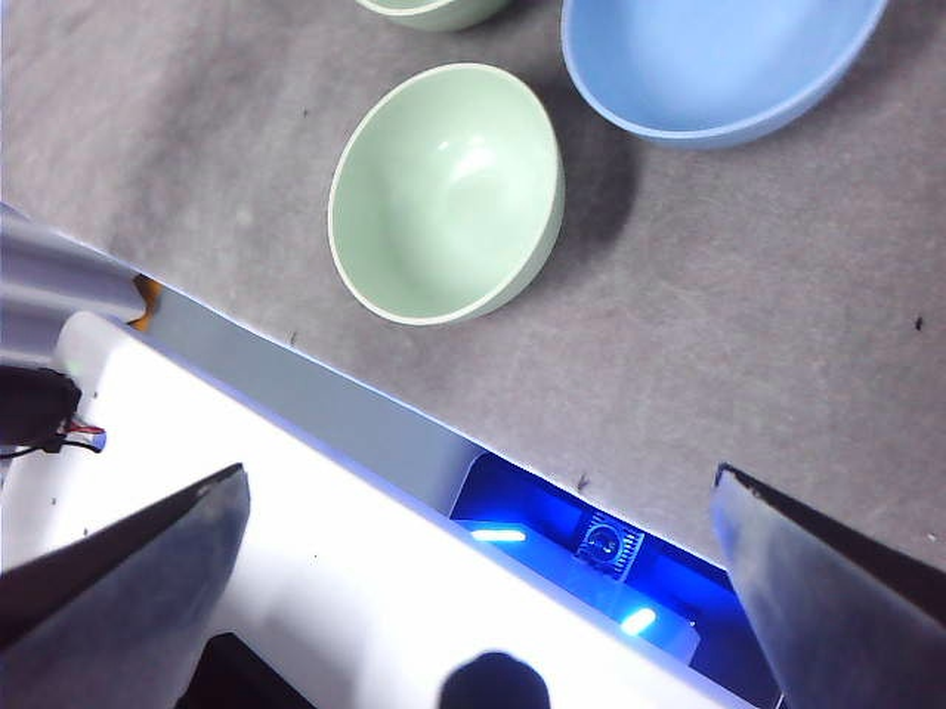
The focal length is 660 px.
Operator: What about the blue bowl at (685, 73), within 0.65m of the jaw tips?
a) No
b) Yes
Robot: b
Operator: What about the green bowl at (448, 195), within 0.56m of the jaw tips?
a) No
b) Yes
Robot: b
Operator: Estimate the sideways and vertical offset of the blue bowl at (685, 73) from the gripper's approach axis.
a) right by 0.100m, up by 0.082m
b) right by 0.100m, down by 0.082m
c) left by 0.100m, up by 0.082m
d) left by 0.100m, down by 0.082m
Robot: a
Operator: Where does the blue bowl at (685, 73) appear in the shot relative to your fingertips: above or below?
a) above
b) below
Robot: a
